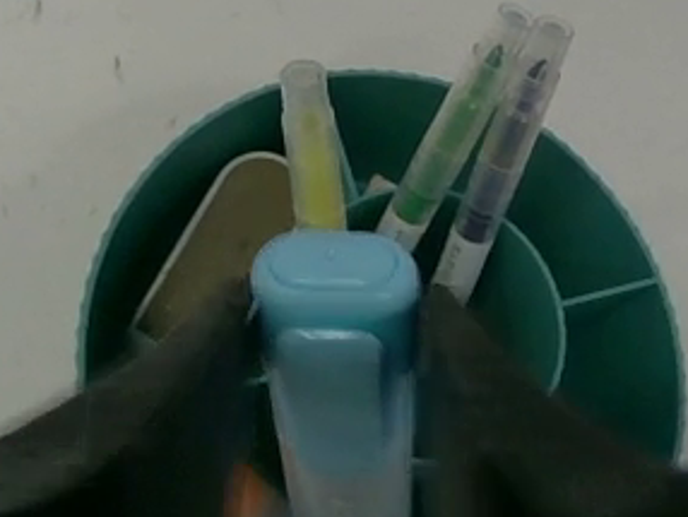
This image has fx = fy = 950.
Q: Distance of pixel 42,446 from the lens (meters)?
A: ~0.086 m
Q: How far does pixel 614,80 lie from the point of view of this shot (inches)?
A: ~14.9 in
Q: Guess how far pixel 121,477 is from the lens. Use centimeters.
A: ~7.8 cm
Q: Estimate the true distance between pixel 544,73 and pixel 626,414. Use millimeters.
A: ~102 mm
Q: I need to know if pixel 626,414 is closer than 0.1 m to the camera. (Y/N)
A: N
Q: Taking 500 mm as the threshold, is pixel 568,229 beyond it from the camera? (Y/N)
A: N
